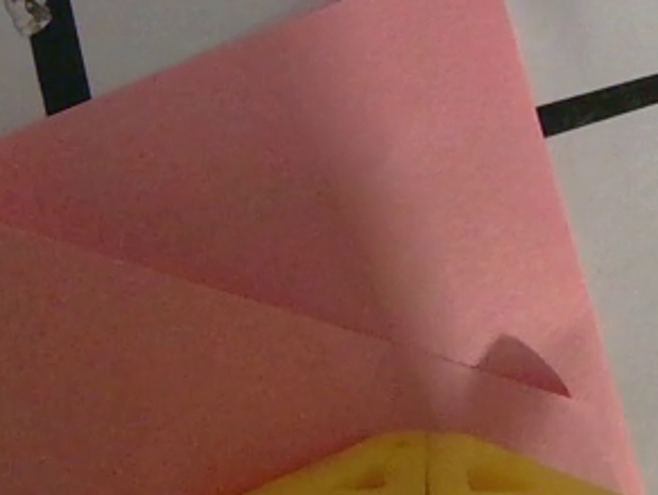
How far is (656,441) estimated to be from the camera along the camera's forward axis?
123 millimetres

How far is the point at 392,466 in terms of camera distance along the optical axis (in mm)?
85

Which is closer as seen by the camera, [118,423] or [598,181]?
[118,423]

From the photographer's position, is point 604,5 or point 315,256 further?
point 604,5

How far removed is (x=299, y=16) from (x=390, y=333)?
0.03 meters

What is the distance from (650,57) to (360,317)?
0.06m

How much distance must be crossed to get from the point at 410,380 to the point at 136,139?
38 millimetres

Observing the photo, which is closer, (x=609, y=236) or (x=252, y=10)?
(x=252, y=10)

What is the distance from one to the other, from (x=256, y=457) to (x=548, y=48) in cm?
5.8

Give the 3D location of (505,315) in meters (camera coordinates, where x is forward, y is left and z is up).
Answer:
(0.104, -0.021, -0.008)

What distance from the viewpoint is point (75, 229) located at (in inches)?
3.00

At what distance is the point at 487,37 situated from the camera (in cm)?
10.0

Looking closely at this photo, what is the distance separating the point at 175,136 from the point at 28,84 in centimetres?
1.3

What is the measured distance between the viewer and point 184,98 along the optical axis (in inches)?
3.18

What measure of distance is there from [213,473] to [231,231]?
0.02 m

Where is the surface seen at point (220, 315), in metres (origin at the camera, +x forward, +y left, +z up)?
(0.084, 0.010, -0.006)

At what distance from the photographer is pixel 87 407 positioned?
0.08 m

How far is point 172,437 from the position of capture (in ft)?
0.27

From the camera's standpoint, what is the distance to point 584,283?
112mm

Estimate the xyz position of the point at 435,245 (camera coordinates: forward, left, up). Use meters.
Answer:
(0.098, -0.012, 0.000)

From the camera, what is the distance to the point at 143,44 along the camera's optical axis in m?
0.08
